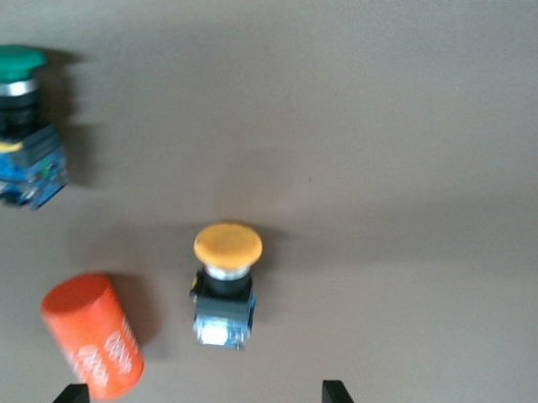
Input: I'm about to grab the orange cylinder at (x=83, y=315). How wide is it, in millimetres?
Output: Close to 46mm.
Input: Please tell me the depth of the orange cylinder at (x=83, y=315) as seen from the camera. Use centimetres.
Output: It's about 24.9cm away.
